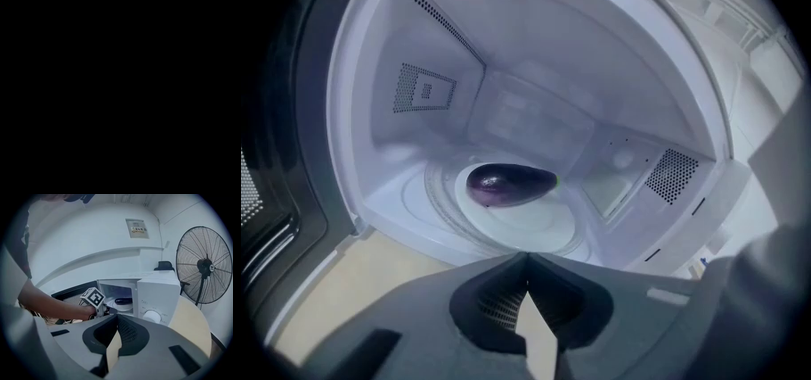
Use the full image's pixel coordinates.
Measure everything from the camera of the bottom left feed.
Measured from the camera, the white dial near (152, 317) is 93 mm away.
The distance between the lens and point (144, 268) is 1137 mm.
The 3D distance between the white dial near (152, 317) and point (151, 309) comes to 16 mm.
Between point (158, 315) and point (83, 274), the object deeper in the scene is point (83, 274).
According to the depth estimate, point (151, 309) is 103 mm from the camera.
